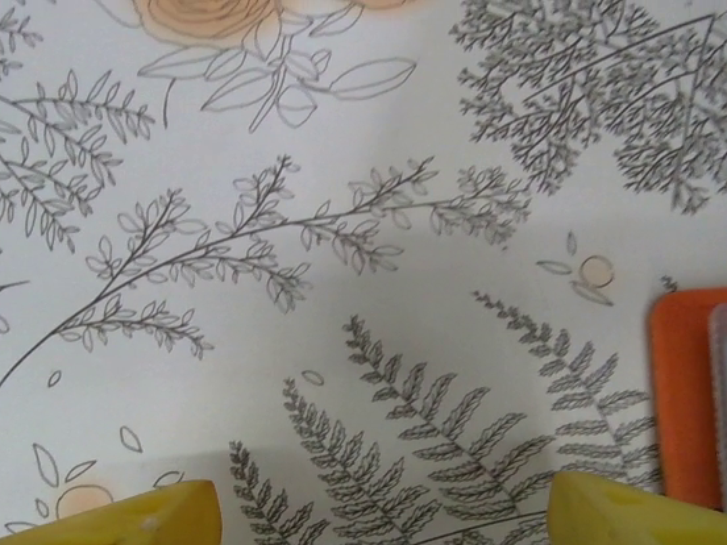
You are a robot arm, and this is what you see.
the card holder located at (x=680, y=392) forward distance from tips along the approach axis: 2.3 cm
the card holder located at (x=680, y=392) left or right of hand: Right
